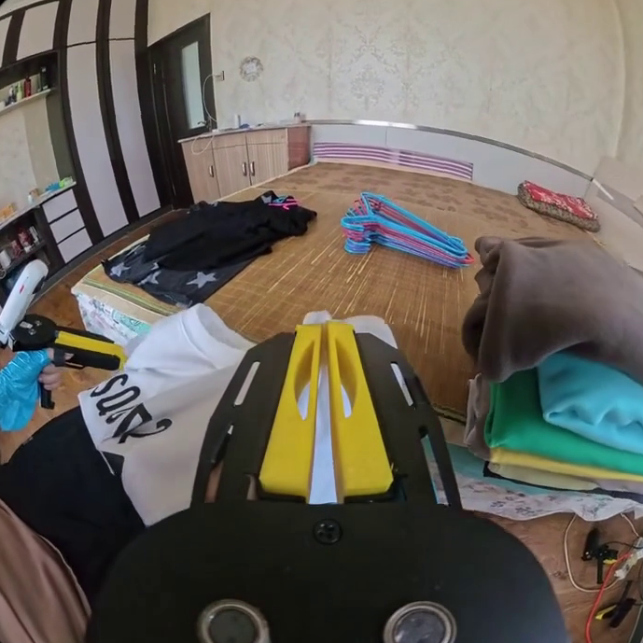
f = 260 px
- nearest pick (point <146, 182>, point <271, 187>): Point <271, 187>
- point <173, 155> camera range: 2.94 m
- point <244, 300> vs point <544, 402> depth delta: 0.43 m
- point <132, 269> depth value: 0.76 m
